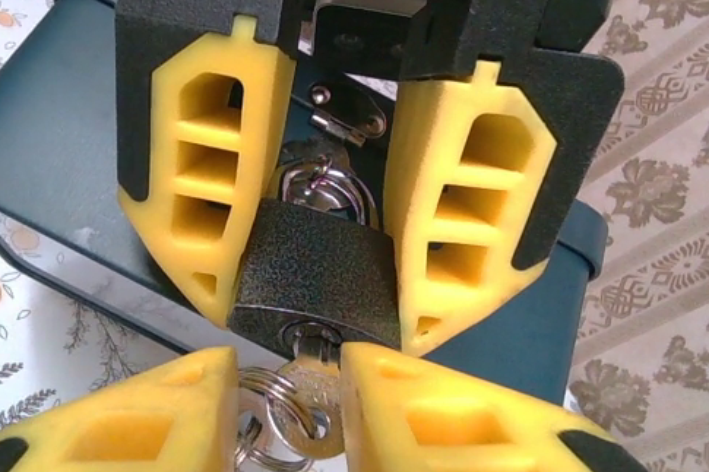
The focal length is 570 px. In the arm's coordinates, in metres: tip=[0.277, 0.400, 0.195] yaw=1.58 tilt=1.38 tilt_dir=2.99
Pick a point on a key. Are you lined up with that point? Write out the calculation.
Key: pixel (319, 387)
Going straight down, the gripper lands at: (261, 392)
Error right in the picture ≈ 0.009 m
Error up in the picture ≈ 0.002 m
Picture right, in the arm's axes = (cos(yaw), sin(yaw)) = (cos(1.58), sin(1.58)) = (-0.009, 1.000)
Picture up, in the arm's axes = (-sin(yaw), cos(yaw)) = (-1.000, -0.009)
Move = error right × picture right + error up × picture up = 0.009 × (-0.009, 1.000) + 0.002 × (-1.000, -0.009) = (-0.002, 0.009) m
New position = tip + move = (0.277, 0.400) + (-0.002, 0.009) = (0.275, 0.409) m
Length of the move = √((-0.002)² + 0.009²) = 0.009 m
Lined up (within 0.02 m)? 0.009 < 0.02, so yes
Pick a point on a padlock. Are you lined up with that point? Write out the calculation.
Padlock: pixel (316, 265)
Going straight down, the gripper lands at: (261, 392)
Error right in the picture ≈ 0.001 m
Error up in the picture ≈ 0.019 m
Picture right, in the arm's axes = (cos(yaw), sin(yaw)) = (cos(1.58), sin(1.58)) = (-0.009, 1.000)
Picture up, in the arm's axes = (-sin(yaw), cos(yaw)) = (-1.000, -0.009)
Move = error right × picture right + error up × picture up = 0.001 × (-0.009, 1.000) + 0.019 × (-1.000, -0.009) = (-0.019, 0.001) m
New position = tip + move = (0.277, 0.400) + (-0.019, 0.001) = (0.258, 0.401) m
Length of the move = √((-0.019)² + 0.001²) = 0.019 m
Lined up (within 0.02 m)? 0.019 < 0.02, so yes
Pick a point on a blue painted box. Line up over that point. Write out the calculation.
Blue painted box: pixel (32, 141)
Going straight down, the gripper lands at: (261, 392)
Error right in the picture ≈ -0.049 m
Error up in the picture ≈ 0.056 m
Picture right, in the arm's axes = (cos(yaw), sin(yaw)) = (cos(1.58), sin(1.58)) = (-0.009, 1.000)
Picture up, in the arm's axes = (-sin(yaw), cos(yaw)) = (-1.000, -0.009)
Move = error right × picture right + error up × picture up = -0.049 × (-0.009, 1.000) + 0.056 × (-1.000, -0.009) = (-0.056, -0.050) m
New position = tip + move = (0.277, 0.400) + (-0.056, -0.050) = (0.221, 0.350) m
Length of the move = √((-0.056)² + (-0.050)²) = 0.075 m
Lined up to begin with (within 0.02 m)? 0.075 ≥ 0.02, so no
